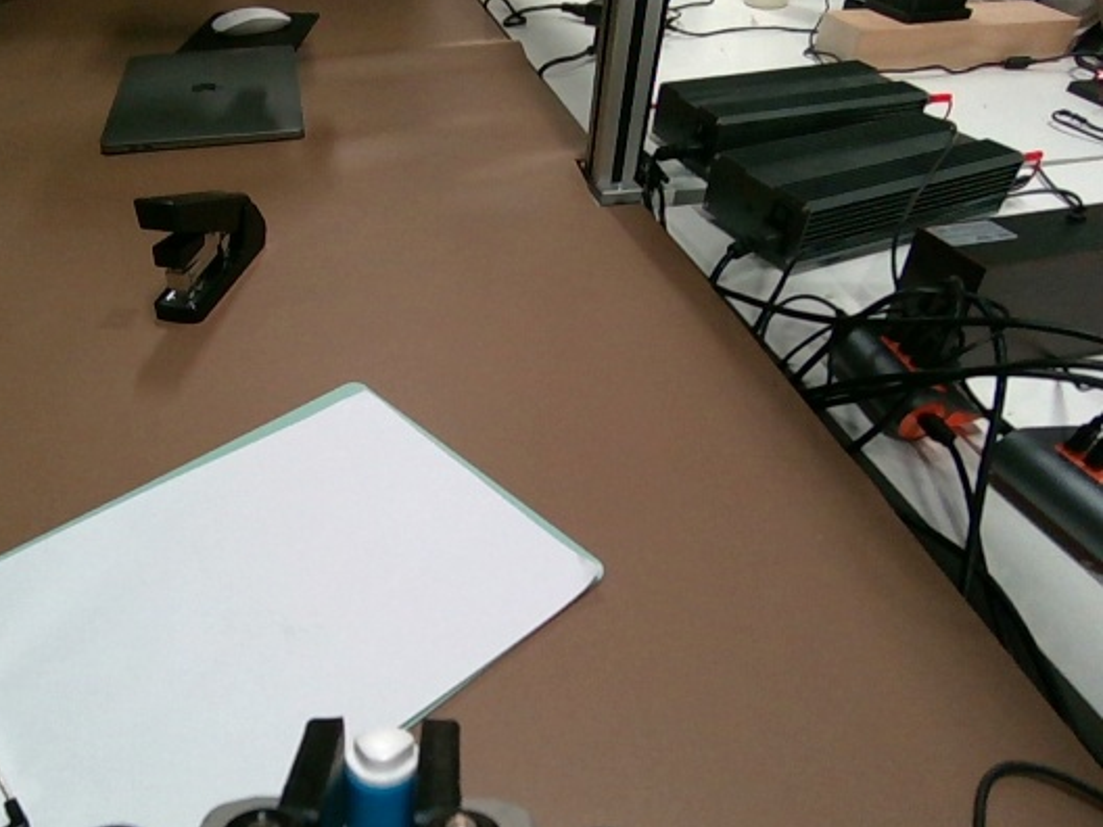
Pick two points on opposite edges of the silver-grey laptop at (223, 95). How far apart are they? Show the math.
Actual span ≈ 21.1 cm
Endpoints: (114, 105), (299, 89)
Span in the image = √((299 - 114)² + (105 - 89)²) = 186 px
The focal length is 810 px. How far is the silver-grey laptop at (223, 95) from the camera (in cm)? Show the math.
Distance from the camera = focal length · actual span / span in the image = 810 · 21.1 / 186 = 91.9 cm
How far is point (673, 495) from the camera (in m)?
0.46
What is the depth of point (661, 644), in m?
0.39
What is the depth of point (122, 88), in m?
0.96
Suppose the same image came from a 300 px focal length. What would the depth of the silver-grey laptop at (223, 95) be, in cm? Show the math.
Distance from the camera = focal length · actual span / span in the image = 300 · 21.1 / 186 = 34.0 cm
